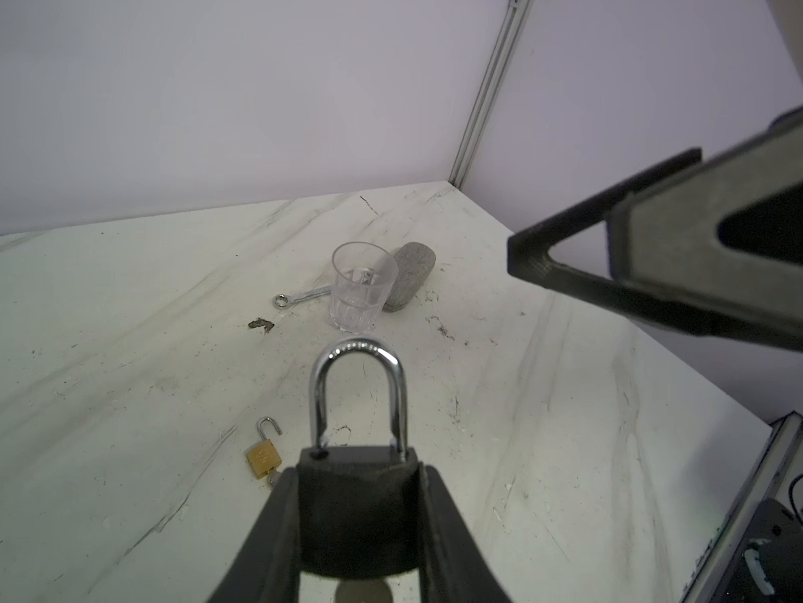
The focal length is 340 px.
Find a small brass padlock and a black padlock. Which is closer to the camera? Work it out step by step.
Small brass padlock: pixel (264, 458), depth ≈ 31.7 cm
Black padlock: pixel (358, 483), depth ≈ 8.6 cm
Comparison: 8.6 < 31.7
Closer to the camera: black padlock
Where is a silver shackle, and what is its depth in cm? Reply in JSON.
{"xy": [371, 346], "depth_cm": 9.6}
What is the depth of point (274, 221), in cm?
60.4
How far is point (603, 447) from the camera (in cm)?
40.5
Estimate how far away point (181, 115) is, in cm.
51.4
